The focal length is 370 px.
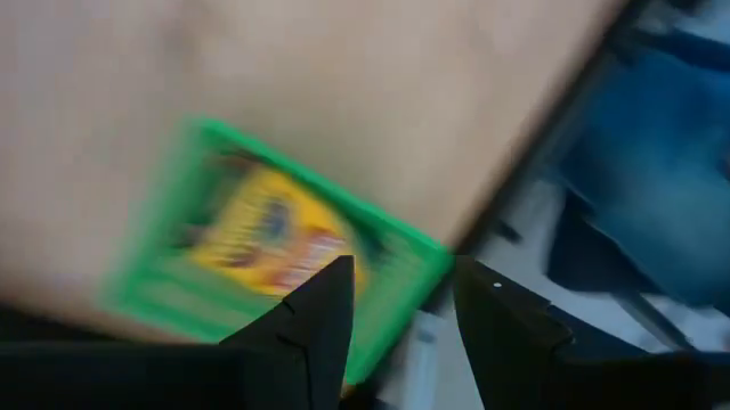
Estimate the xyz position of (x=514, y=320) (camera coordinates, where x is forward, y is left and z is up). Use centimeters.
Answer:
(6.9, -2.8, -2.1)

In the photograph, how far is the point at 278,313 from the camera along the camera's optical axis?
0.07 meters

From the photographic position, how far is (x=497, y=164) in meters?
0.27

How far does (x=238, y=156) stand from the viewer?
231 mm

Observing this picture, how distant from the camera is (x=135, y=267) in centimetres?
24.4

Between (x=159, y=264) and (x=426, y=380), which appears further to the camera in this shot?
(x=426, y=380)

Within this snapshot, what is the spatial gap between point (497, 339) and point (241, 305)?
0.23m

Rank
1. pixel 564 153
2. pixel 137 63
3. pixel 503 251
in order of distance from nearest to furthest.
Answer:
pixel 137 63 < pixel 564 153 < pixel 503 251

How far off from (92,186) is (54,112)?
0.04m

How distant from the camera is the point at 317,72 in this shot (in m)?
0.22

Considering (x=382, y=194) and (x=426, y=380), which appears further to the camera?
(x=426, y=380)

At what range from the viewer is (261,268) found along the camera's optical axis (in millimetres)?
245

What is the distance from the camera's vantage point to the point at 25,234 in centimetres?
22.5

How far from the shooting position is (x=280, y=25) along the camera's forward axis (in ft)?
0.69

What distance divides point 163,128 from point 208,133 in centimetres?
2.5

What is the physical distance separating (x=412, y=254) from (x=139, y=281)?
19.1 centimetres

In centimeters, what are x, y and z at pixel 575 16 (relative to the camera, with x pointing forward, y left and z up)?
(24.2, -13.7, 12.7)

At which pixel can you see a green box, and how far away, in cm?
(275,246), 24.1 cm
